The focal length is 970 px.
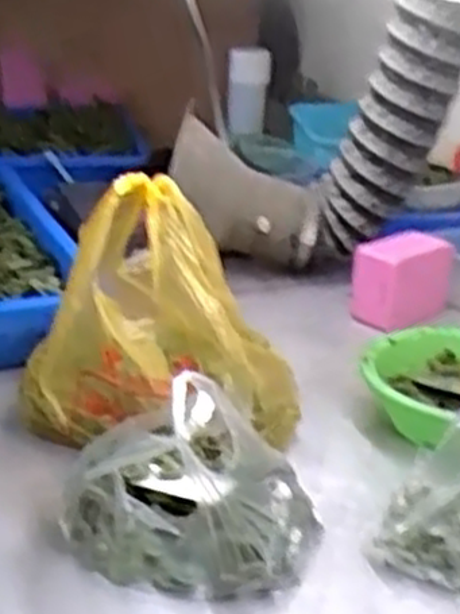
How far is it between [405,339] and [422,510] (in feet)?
0.997

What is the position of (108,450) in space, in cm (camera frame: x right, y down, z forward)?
(-9.0, 10.6, 71.3)

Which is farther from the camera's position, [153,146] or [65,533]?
[153,146]

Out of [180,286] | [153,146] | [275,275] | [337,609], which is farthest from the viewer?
[153,146]

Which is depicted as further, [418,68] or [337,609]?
[418,68]

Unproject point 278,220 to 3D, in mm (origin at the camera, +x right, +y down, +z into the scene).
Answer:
(61, -106, 1263)

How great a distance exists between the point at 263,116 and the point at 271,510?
1.287 metres

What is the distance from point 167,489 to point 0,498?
153 mm

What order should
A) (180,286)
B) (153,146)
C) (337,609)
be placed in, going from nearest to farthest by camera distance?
1. (337,609)
2. (180,286)
3. (153,146)

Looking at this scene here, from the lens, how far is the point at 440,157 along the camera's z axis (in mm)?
1336

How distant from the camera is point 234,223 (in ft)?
4.131

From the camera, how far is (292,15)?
1689 mm

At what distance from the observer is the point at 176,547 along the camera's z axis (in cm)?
68.4

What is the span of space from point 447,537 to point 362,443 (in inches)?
7.34

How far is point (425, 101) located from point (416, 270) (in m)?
0.194

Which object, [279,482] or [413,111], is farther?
[413,111]

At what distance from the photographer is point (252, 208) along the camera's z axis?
1254mm

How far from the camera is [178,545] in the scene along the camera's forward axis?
683 mm

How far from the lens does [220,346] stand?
2.851ft

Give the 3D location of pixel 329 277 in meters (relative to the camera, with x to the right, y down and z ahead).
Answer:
(0.127, -0.035, 1.269)

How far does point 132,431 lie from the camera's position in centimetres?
70.2

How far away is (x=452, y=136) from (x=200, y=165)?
34.6cm

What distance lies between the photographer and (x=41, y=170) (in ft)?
5.066
